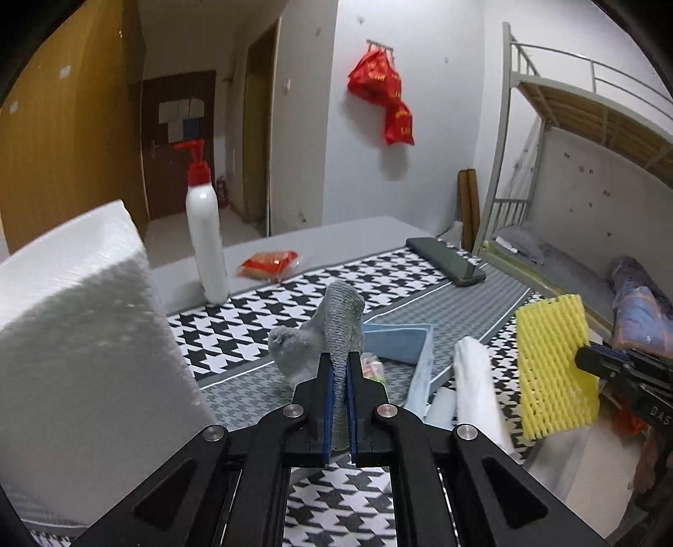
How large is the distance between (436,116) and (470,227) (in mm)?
1060

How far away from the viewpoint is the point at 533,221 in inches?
65.82

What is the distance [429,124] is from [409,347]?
1.843m

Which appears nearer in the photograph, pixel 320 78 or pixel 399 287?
pixel 399 287

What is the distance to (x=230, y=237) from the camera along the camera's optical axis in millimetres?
2394

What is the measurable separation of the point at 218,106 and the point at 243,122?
112.6cm

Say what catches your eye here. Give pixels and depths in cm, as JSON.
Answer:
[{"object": "houndstooth cloth", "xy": [235, 333], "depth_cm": 26.9}, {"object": "knitted grey sock", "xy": [336, 324], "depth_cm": 11.5}]

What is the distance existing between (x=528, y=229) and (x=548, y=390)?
74.96 inches

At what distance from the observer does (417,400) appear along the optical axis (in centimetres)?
17.2

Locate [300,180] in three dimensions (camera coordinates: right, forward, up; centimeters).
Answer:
(-23.9, 151.1, 70.9)

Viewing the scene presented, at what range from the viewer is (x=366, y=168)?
139.7 centimetres

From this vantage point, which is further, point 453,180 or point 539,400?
point 453,180

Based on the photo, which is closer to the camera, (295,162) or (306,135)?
(306,135)

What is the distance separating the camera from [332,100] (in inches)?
41.57

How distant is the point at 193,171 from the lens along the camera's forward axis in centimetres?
23.2

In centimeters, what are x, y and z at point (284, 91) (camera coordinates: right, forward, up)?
(-37.5, 135.8, 139.2)

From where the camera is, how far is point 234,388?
0.210 meters

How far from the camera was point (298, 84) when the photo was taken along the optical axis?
1210mm
